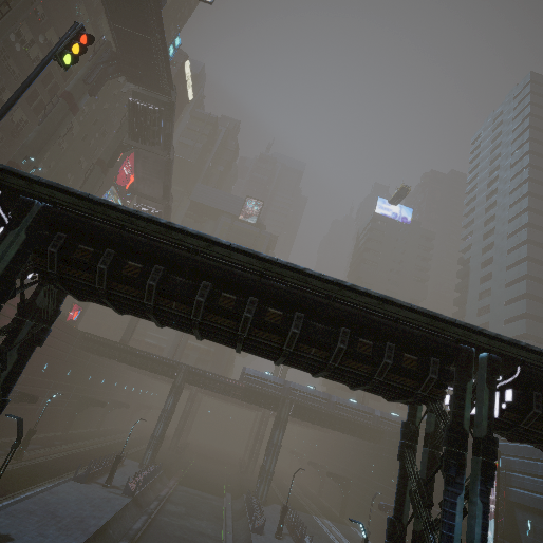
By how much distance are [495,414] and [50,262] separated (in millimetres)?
13201

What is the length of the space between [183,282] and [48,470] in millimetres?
28892

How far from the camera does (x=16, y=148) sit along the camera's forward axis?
38.8m

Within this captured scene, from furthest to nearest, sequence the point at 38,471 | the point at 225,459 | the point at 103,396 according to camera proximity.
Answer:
the point at 225,459, the point at 103,396, the point at 38,471

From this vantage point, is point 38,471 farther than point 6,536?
Yes

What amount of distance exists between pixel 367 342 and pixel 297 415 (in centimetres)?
3554

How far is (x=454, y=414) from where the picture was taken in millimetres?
9123

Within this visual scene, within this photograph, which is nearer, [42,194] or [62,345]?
[42,194]

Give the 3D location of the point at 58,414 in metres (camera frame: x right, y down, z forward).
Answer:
(-26.42, 18.00, 42.29)

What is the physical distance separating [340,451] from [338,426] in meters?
17.3

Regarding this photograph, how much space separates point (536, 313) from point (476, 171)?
39.1 metres

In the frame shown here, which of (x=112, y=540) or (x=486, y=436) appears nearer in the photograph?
(x=486, y=436)

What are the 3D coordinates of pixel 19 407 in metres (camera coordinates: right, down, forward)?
(-24.82, 13.56, 33.77)

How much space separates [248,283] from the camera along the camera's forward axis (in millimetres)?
9266

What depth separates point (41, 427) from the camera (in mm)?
39336

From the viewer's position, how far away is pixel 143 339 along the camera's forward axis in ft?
222

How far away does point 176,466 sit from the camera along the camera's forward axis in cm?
4844

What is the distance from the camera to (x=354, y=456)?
157 ft

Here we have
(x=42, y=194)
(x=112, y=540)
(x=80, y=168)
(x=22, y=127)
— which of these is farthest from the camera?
(x=80, y=168)

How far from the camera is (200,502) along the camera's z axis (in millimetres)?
35405

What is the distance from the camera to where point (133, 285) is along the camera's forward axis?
9.36 m

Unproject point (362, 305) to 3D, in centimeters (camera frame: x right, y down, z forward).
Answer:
(270, 105, 978)

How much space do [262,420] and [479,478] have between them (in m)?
55.1
